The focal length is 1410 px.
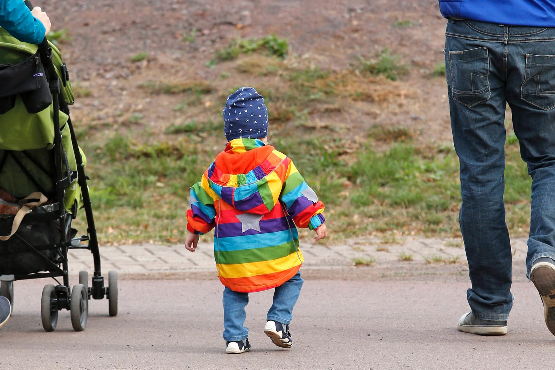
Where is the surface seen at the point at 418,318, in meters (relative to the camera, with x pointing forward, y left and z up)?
(8.62, -0.86, -0.82)

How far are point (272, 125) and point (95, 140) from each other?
98.2 inches

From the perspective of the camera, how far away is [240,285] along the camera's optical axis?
6984mm

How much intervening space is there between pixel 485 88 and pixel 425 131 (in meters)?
11.9

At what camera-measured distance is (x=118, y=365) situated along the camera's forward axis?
6.84 m

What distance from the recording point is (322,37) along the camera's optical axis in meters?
23.3

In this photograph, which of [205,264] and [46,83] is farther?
[205,264]

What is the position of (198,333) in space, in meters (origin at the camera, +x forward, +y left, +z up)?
(8.27, 0.46, -0.88)

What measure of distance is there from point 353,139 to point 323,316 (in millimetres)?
10053

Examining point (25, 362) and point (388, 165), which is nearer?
point (25, 362)

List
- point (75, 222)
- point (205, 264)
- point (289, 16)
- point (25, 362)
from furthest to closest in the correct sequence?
point (289, 16) > point (75, 222) > point (205, 264) > point (25, 362)

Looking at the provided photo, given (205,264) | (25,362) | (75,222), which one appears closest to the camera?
(25,362)

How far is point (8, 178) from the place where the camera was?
8.13m

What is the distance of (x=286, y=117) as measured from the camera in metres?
19.6

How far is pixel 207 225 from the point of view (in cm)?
721

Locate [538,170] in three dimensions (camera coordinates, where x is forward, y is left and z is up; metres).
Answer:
(7.08, -1.31, 0.07)

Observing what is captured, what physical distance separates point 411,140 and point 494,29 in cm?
1172

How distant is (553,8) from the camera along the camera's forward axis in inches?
272

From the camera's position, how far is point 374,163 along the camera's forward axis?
17328 millimetres

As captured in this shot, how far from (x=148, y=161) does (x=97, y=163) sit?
2.46ft

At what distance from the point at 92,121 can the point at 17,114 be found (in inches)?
517

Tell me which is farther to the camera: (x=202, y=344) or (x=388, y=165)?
(x=388, y=165)

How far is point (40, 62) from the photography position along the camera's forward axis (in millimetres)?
7320
